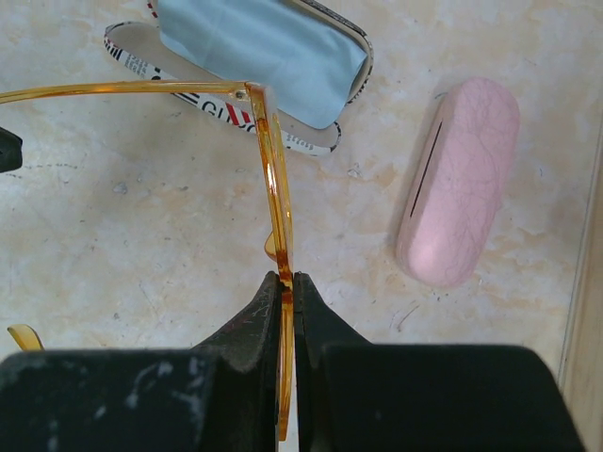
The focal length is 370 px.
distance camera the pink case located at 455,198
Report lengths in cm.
Its depth is about 25.8 centimeters.
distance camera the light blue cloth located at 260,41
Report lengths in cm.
Its depth is about 24.7 centimeters.
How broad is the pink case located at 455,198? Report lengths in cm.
I'd say 6.4 centimeters.
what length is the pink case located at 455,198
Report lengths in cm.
Roughly 15.6 centimeters at its longest.
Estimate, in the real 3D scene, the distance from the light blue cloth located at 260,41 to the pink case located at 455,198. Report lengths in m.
It comes to 0.171 meters.
